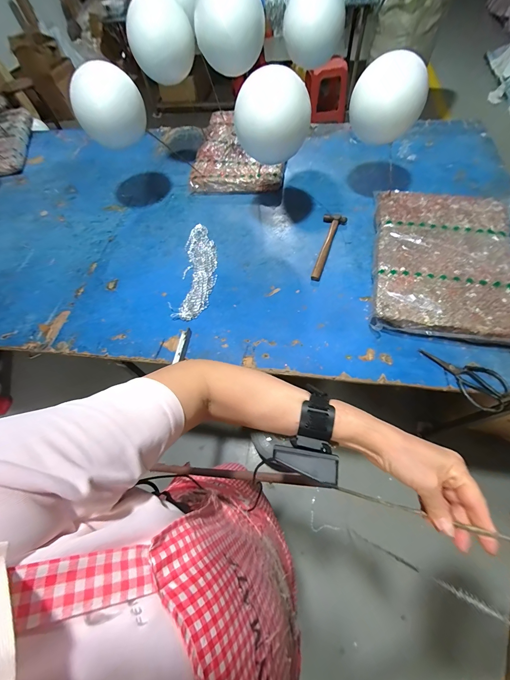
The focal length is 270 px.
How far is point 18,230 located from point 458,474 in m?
1.572

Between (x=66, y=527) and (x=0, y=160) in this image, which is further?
(x=0, y=160)

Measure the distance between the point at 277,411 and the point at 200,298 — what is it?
0.561 meters

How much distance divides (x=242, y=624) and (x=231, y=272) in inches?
30.11

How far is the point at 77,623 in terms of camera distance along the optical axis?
14.0 centimetres

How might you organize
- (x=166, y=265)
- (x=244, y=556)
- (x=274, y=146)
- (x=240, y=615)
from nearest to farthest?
(x=240, y=615)
(x=244, y=556)
(x=274, y=146)
(x=166, y=265)

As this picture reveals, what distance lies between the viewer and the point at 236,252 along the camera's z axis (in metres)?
0.877

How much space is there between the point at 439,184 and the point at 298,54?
77.7 cm

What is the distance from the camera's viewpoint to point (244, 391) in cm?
30.0

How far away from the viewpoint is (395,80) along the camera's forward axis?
69.6 centimetres

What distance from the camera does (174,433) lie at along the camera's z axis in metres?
0.256

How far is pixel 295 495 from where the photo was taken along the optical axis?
3.762 feet

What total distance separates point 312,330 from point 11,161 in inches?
72.79

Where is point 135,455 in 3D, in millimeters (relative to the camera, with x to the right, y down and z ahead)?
(-93, 89, 209)

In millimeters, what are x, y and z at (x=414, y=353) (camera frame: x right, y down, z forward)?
(391, 32, 663)

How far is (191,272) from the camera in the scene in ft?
2.814

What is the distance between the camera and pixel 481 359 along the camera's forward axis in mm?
638

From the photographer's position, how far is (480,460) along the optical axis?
1.103 meters

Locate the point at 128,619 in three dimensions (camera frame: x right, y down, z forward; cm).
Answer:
(-7.1, 15.6, 15.1)

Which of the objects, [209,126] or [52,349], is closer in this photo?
[52,349]

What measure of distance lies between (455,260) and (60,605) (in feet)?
3.078

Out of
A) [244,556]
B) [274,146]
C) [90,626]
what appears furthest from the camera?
[274,146]

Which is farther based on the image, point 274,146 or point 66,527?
point 274,146
